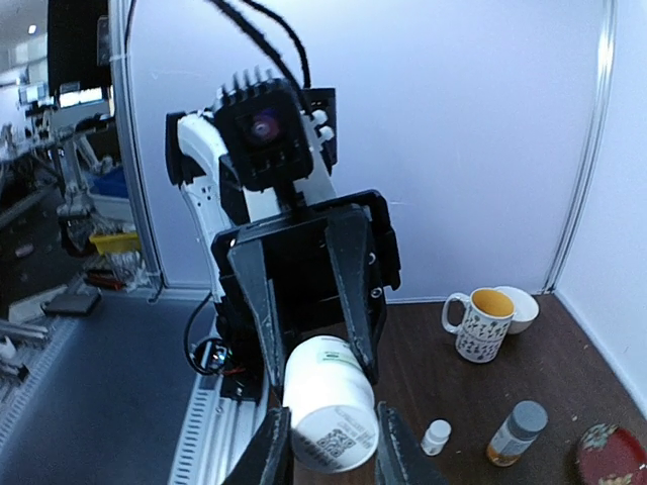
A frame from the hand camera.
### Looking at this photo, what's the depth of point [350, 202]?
18.6 cm

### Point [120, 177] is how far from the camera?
83.8 cm

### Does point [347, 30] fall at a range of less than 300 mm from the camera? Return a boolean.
false

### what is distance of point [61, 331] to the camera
58.4 cm

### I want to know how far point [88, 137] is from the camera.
100.8 cm

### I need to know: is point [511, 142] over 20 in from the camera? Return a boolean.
true

